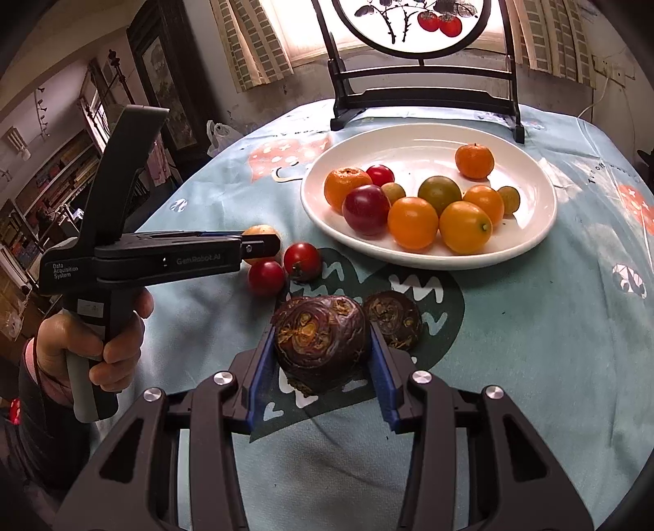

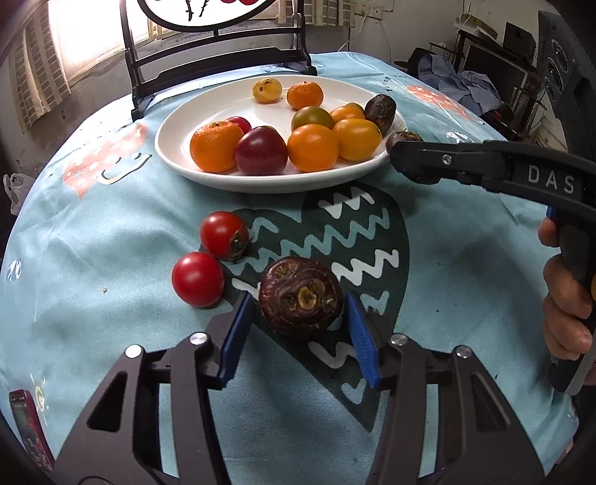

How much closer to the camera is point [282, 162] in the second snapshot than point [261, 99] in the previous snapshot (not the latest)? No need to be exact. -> 1018 millimetres
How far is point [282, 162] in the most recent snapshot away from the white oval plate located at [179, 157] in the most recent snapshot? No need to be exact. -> 104 millimetres
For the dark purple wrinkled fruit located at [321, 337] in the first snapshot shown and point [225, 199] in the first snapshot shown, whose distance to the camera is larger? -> point [225, 199] in the first snapshot shown
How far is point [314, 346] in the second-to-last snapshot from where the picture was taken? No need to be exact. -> 101 millimetres
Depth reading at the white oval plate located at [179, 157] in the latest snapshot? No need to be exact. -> 182 millimetres
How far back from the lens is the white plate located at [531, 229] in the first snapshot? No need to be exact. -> 147 millimetres
